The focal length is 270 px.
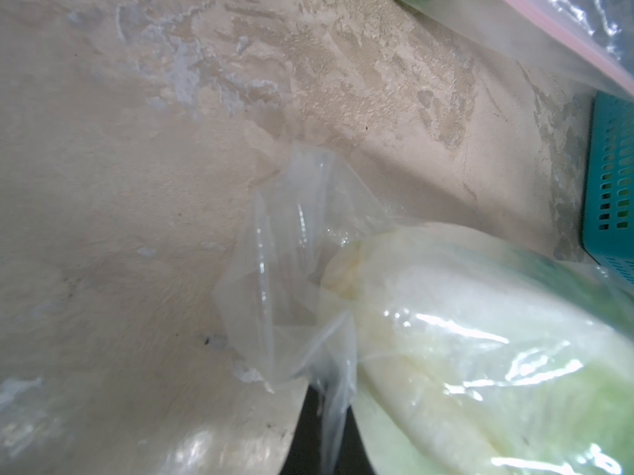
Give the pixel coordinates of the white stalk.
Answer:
[433,328]

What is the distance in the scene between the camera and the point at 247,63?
0.119 m

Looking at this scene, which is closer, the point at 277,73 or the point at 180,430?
the point at 180,430

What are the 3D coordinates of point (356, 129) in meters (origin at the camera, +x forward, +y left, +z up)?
(0.144, -0.021, 0.056)

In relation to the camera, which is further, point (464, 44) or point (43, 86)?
point (464, 44)

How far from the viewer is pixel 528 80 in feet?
0.753

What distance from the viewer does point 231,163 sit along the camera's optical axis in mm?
114

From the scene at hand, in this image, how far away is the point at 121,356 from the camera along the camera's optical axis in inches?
3.78

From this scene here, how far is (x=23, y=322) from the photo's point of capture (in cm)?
8.6

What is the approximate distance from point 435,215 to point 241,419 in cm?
14.7

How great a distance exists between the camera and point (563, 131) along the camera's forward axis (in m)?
0.260

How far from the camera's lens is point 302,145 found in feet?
0.425

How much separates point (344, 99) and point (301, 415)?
135 mm

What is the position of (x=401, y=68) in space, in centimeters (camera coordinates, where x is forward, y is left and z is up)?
(16.1, -5.2, 9.8)

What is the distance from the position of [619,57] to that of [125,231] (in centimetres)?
22.2

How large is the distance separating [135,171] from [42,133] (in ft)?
0.087

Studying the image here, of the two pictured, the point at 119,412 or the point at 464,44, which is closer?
the point at 119,412

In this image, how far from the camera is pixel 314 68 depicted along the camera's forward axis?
0.134 m
